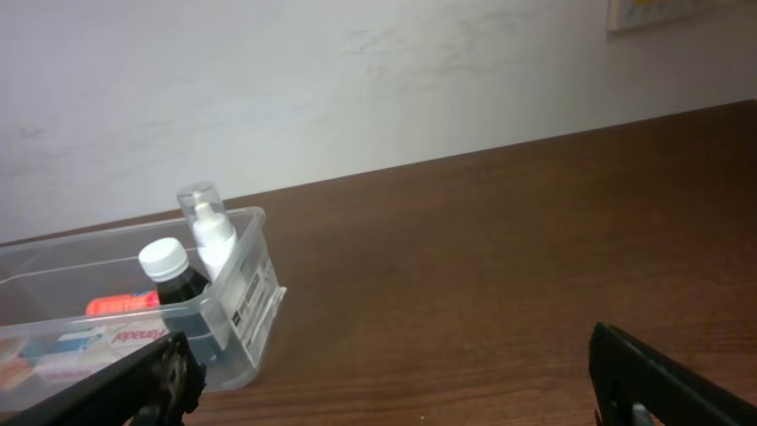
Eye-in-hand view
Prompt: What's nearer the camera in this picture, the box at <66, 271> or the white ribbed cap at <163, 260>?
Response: white ribbed cap

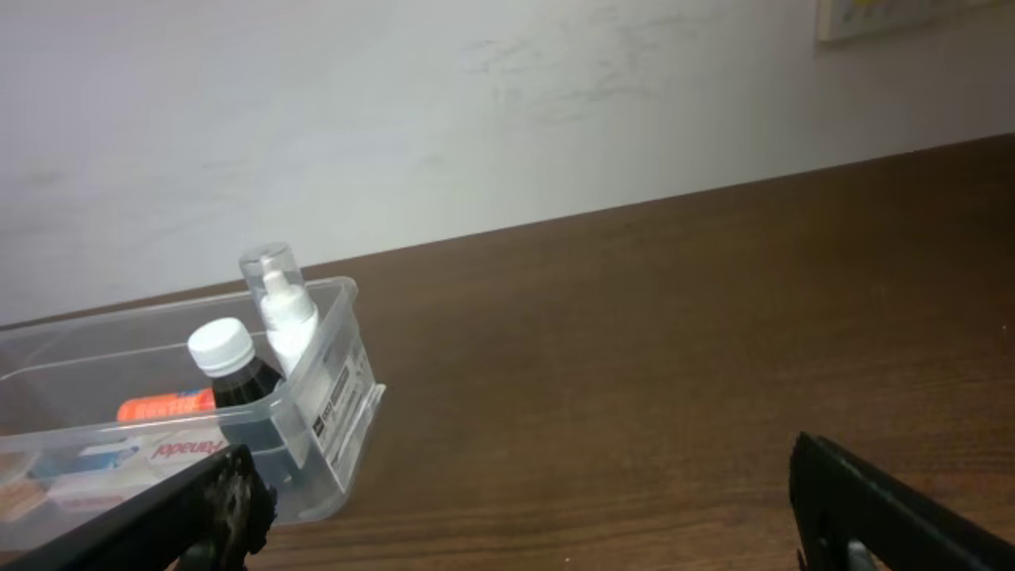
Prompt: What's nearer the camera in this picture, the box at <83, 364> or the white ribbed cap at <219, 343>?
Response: white ribbed cap

